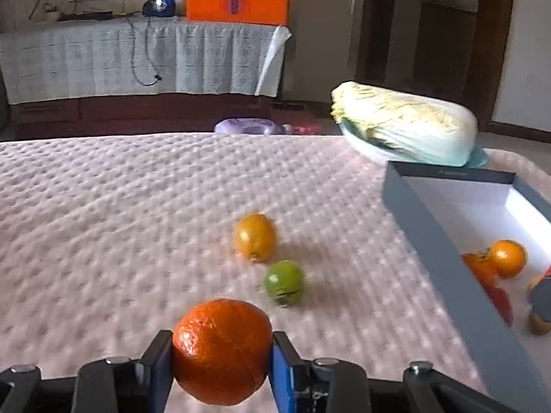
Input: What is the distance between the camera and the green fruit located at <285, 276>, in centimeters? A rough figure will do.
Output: 28 centimeters.
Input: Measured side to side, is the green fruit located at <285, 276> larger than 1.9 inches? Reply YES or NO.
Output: NO.
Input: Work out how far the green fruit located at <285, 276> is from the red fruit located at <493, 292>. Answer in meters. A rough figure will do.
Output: 0.15 meters.
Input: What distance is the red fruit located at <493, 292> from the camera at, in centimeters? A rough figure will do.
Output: 25 centimeters.
